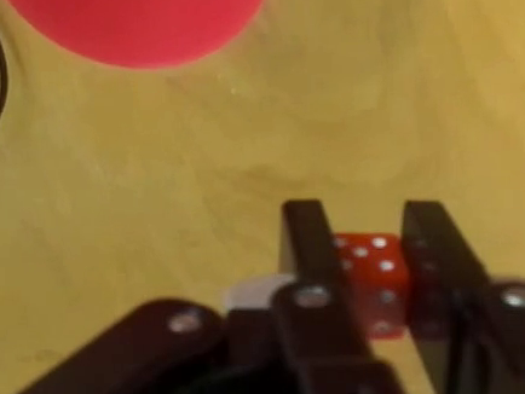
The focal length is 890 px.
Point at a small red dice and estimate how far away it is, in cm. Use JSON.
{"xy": [370, 249], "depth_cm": 16.6}
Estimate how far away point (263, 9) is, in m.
0.33
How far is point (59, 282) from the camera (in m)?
0.46
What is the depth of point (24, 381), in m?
0.53
